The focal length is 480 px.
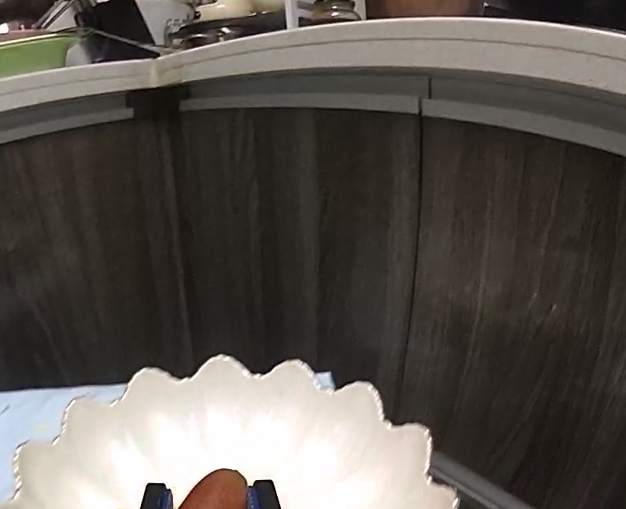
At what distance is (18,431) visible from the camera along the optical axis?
369 millimetres

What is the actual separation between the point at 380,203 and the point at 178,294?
39.3 cm

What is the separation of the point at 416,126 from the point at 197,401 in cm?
28.7

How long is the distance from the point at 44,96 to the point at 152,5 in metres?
0.67

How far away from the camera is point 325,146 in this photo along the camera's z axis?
1.495 feet

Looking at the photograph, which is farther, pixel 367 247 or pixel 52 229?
pixel 52 229

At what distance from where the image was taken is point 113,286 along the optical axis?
61.9 centimetres

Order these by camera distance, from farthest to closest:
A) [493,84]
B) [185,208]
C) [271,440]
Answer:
[185,208], [271,440], [493,84]

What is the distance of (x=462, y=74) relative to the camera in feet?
1.10

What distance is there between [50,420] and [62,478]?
0.443 feet

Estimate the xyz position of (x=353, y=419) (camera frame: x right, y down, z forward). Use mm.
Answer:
(32, 119, 341)

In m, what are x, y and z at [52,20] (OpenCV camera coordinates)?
(-0.423, -0.450, 0.704)

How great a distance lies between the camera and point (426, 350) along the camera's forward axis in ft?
1.41

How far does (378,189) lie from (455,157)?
84 mm

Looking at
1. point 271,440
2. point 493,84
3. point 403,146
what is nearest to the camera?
point 493,84

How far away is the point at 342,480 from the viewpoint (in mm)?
320

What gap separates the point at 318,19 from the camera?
913mm

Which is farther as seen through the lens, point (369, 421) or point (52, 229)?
point (52, 229)

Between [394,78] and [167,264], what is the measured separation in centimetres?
43.7

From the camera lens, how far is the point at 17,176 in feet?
1.61

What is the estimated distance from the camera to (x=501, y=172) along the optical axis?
13.47 inches

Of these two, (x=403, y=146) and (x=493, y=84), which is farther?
(x=403, y=146)

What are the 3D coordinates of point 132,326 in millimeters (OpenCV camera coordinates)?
(-258, 100, 653)
